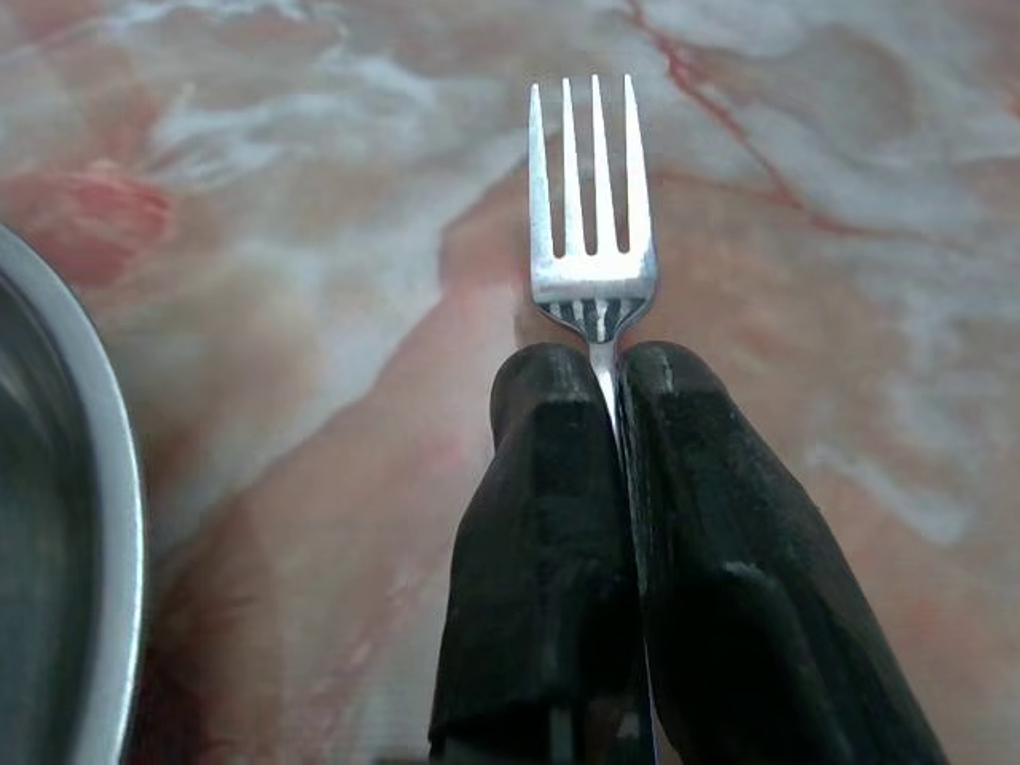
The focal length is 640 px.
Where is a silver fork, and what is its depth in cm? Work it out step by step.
Position in the image: (596, 294)
Opposite edges: (530, 258), (655, 255)
Size in the image = √((655 − 530)² + (258 − 255)²) = 125 px
Real size ≈ 2.6 cm
Depth = focal length × real size ÷ size in the image = 640 × 2.6 ÷ 125 = 13.3 cm
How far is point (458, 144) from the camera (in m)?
0.173
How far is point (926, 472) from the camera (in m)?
0.124
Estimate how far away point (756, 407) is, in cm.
13.0
